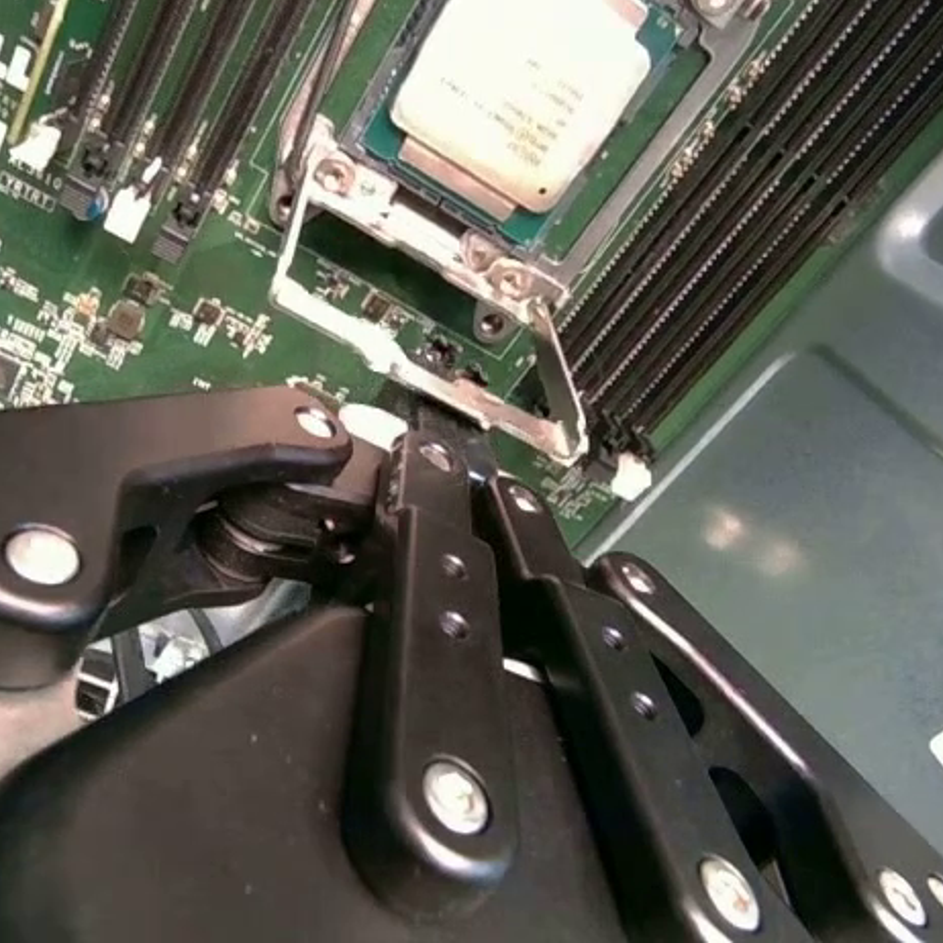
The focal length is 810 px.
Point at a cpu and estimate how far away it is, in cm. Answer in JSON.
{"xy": [529, 64], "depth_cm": 16.0}
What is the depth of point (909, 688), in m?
0.136
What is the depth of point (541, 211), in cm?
17.7
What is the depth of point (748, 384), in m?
0.204
